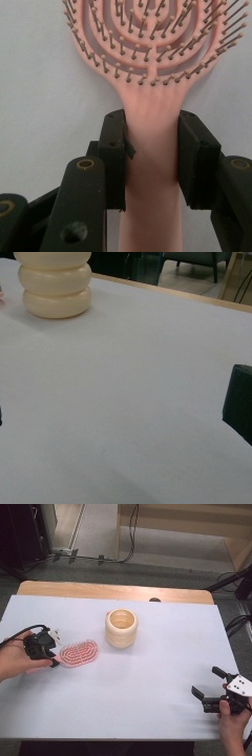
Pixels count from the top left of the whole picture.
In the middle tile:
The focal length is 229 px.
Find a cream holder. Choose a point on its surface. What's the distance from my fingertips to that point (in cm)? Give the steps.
Where the fingertips would meet: at (113, 391), depth ≈ 11.2 cm
Cream holder: at (55, 284), depth ≈ 29.3 cm
Ahead = object depth - fingertip depth = 29.3 - 11.2 = 18.1 cm
Right of the fingertips ≈ -6.1 cm
Down from the fingertips ≈ -12.7 cm
Straight-line distance = sqrt(ahead^2 + right^2 + down^2) = sqrt(18.1^2 + (-6.1)^2 + (-12.7)^2) = 22.9 cm
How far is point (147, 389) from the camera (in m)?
0.206
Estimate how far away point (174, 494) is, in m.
0.132
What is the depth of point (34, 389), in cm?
20.6
